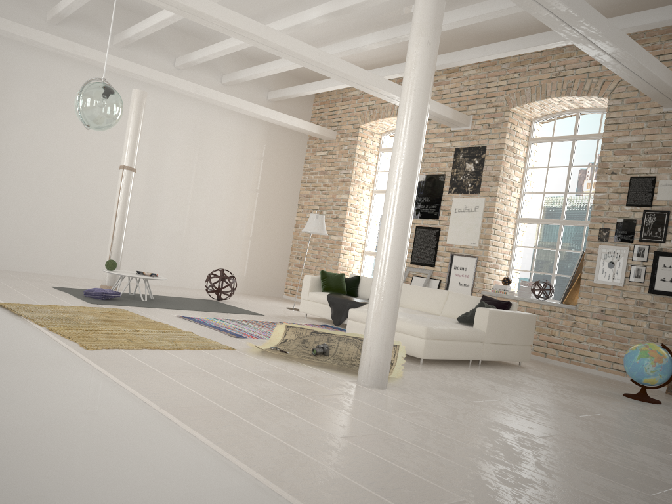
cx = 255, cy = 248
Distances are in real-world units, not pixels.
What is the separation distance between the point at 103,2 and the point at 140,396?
8.63 metres

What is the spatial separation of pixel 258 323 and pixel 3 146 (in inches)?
202

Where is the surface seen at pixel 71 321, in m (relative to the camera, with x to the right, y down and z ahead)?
(-1.73, 0.68, 5.51)

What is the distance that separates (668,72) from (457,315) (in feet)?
12.1

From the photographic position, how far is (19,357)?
3913 mm

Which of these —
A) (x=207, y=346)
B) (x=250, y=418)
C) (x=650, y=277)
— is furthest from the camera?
(x=650, y=277)

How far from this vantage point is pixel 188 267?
452 inches

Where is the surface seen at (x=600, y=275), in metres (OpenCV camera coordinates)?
(4.58, 0.35, 7.77)

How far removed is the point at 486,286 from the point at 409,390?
5114 mm

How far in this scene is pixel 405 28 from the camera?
7.88m

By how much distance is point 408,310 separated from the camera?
26.0 ft

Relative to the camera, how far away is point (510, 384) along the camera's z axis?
5.76 metres

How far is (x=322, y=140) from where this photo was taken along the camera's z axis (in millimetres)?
12586

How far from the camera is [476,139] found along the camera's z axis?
31.4ft

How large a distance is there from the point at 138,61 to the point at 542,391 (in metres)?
8.37

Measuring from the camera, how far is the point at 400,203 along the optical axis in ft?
15.0

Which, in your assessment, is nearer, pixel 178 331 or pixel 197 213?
pixel 178 331

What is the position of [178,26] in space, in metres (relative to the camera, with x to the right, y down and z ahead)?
(-1.40, -4.08, 10.72)

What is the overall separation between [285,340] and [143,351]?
75.3 inches

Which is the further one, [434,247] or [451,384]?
[434,247]

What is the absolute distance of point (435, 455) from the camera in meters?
3.08

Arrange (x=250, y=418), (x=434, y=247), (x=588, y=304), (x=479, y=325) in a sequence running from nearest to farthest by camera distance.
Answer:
(x=250, y=418) → (x=479, y=325) → (x=588, y=304) → (x=434, y=247)
